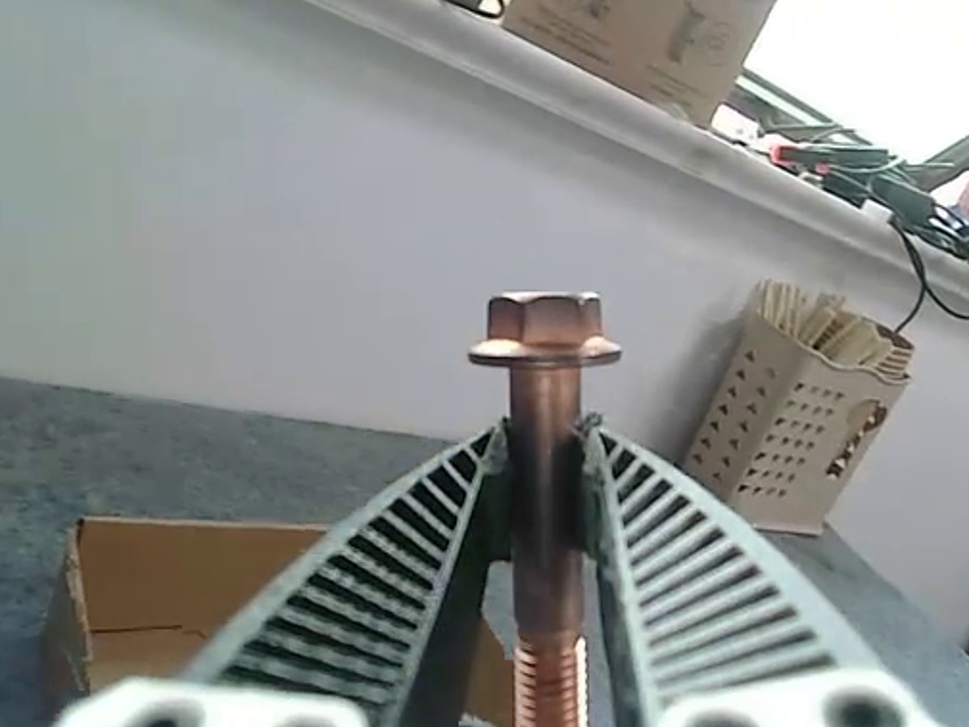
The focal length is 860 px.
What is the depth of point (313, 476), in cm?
47.7
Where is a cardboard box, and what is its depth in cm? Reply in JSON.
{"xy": [148, 589], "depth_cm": 32.7}
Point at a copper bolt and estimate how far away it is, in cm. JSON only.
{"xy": [543, 336], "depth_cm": 12.7}
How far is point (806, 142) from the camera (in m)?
0.67
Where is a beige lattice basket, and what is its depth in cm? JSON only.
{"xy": [791, 422], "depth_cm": 62.0}
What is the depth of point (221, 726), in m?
0.07
